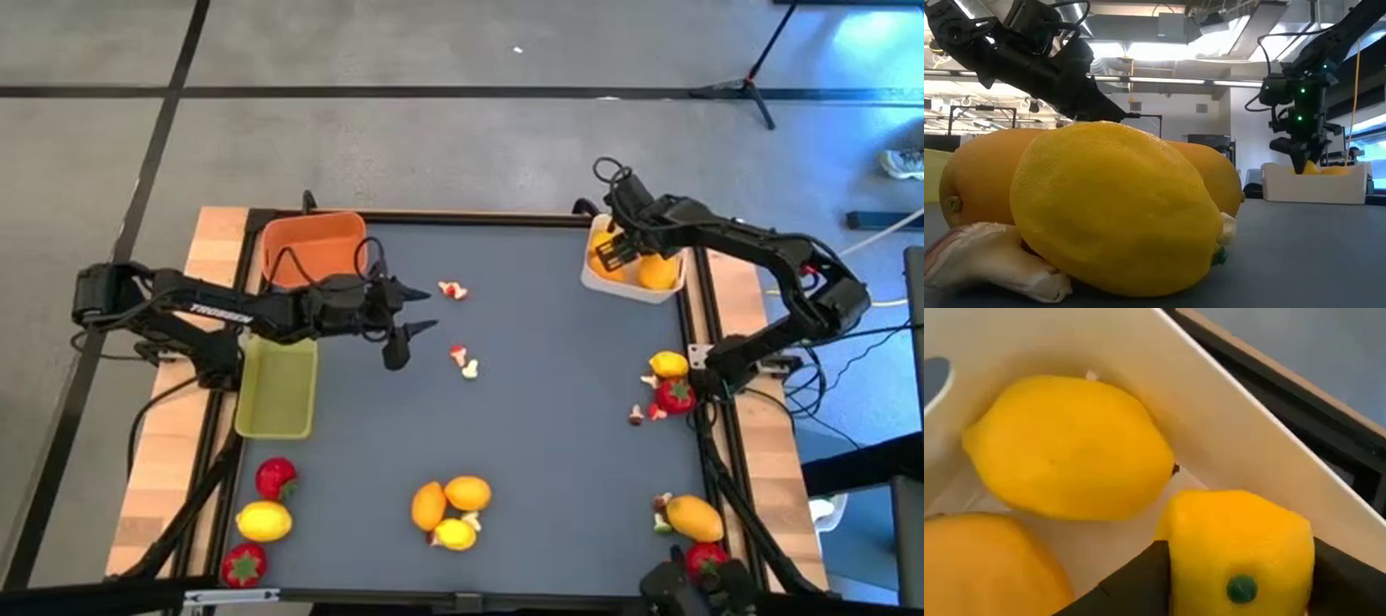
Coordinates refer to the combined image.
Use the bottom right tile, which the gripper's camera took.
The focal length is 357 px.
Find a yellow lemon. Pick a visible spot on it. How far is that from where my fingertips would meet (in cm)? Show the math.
Where the fingertips would meet: at (1230, 558), depth: about 10.9 cm
Yellow lemon: at (1242, 579), depth: about 8.5 cm
Ahead = object depth - fingertip depth = 8.5 - 10.9 = -2.4 cm
Right of the fingertips: about 0.0 cm
Down from the fingertips: about 0.1 cm
Straight-line distance = sqrt(ahead^2 + right^2 + down^2) = sqrt((-2.4)^2 + 0.0^2 + 0.1^2) = 2.4 cm
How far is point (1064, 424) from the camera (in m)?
0.12
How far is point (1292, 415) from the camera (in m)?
0.17
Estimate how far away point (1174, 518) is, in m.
0.10
